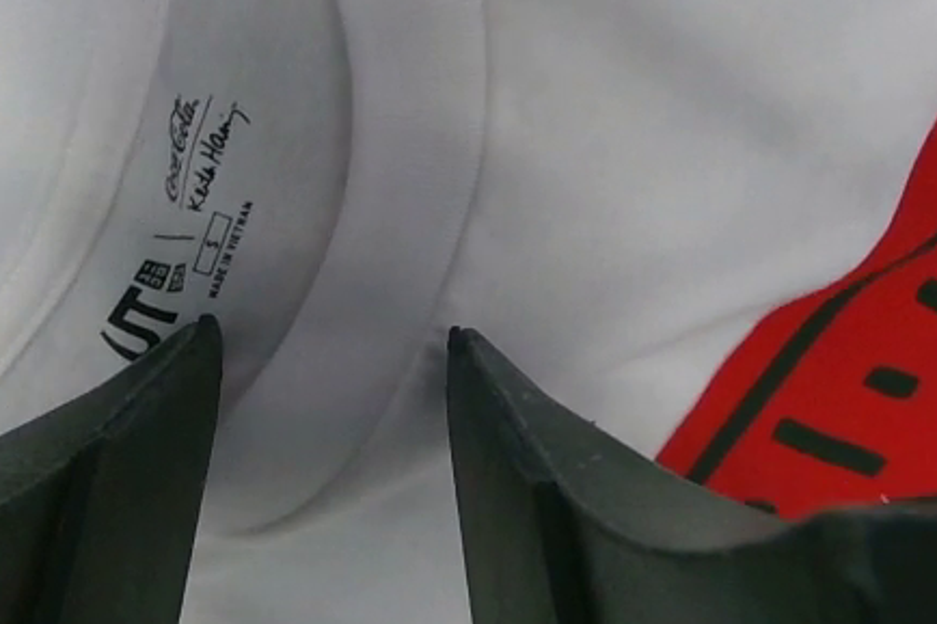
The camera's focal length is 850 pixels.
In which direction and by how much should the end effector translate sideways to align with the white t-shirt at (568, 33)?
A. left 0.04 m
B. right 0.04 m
B. right 0.04 m

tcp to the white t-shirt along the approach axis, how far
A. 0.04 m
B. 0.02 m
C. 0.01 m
A. 0.04 m

